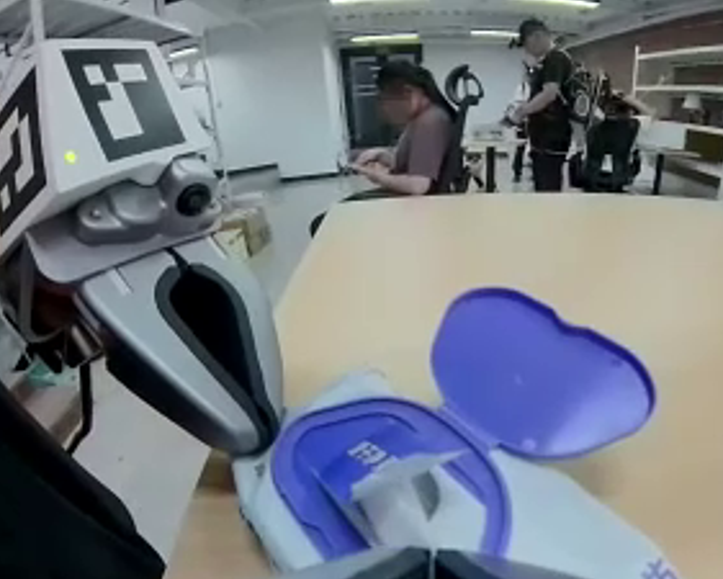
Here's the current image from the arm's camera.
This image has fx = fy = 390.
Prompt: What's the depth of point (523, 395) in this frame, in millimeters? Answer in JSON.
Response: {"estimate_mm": 174}

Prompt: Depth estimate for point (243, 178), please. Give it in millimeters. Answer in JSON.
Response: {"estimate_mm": 6815}

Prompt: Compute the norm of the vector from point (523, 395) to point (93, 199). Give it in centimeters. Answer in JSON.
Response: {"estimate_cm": 21.8}

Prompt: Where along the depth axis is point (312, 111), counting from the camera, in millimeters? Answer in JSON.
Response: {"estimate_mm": 6144}

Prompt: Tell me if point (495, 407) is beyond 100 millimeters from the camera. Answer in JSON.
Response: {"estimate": true}

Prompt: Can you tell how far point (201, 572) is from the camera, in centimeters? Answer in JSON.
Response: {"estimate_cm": 15.8}

